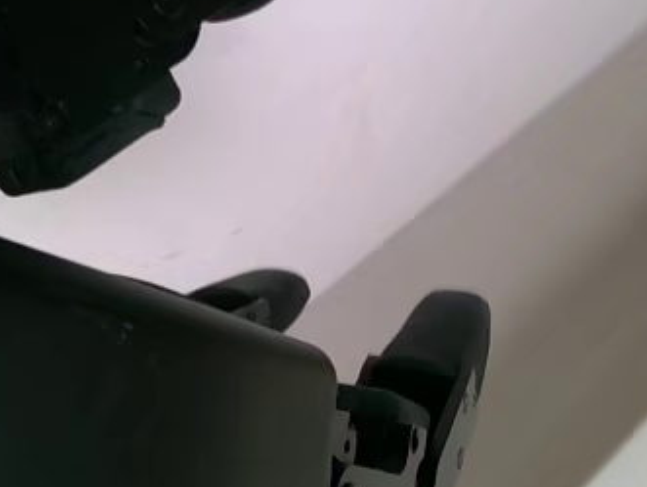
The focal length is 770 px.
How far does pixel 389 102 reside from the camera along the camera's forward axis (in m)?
0.505

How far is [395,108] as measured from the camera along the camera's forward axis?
518 millimetres

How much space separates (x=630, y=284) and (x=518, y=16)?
27.2 cm

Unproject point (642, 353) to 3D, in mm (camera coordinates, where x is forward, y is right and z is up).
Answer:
(663, 262, -88)

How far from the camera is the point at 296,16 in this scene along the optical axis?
1.266 feet

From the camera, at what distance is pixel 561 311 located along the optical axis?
2.197ft

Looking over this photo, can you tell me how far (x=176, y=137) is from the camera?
1.268ft

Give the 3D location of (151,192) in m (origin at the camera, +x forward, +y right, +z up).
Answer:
(0.402, -0.091, 0.027)

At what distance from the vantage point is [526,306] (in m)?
0.667

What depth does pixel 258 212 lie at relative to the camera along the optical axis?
49.2cm

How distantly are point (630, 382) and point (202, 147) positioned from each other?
1.410ft

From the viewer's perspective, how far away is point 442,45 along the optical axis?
500mm

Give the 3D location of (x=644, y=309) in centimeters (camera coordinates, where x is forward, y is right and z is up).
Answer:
(67.7, 27.1, -5.4)

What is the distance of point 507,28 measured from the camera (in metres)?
0.542
